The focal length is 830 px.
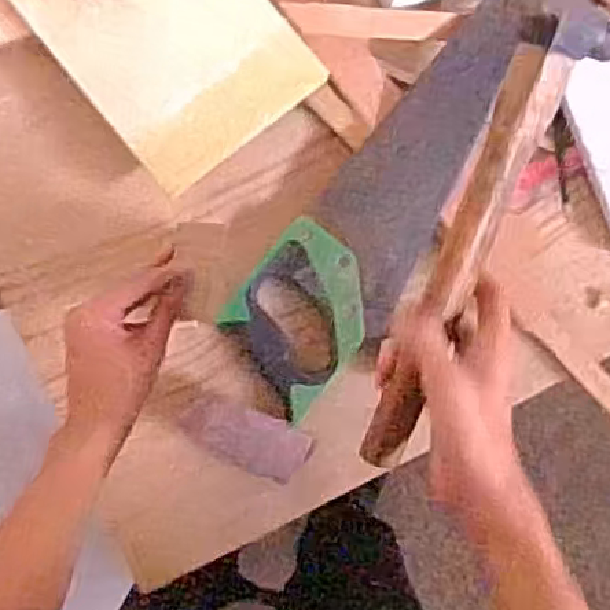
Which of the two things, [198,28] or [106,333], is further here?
[198,28]

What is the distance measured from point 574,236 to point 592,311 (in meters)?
0.07

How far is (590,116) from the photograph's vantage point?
0.73m

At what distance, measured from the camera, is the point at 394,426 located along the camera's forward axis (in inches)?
21.31

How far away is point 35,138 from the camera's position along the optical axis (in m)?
0.71

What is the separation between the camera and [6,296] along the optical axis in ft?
2.31

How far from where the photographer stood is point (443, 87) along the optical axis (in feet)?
2.35

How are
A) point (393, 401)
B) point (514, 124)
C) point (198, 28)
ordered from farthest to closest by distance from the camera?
point (198, 28)
point (393, 401)
point (514, 124)

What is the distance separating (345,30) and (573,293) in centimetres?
30.9

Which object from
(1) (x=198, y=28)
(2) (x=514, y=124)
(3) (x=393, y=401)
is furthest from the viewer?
(1) (x=198, y=28)

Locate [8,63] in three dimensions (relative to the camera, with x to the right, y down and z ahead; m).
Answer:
(-0.258, -0.210, 0.704)

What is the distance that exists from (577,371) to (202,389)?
325mm

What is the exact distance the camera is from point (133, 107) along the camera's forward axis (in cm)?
68.3

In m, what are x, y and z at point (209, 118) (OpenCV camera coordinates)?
(-0.080, -0.156, 0.687)

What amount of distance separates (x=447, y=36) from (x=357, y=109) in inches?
3.86

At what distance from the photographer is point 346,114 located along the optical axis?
73.5cm

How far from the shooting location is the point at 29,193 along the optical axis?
2.318ft

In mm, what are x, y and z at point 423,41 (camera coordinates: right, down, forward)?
(104, -231, 725)

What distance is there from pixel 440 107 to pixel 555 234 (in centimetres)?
15.0

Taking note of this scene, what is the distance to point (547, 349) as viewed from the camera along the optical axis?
73.0 centimetres

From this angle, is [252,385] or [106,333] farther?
[252,385]

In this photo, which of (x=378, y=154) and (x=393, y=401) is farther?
(x=378, y=154)

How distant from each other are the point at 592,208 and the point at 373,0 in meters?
0.27
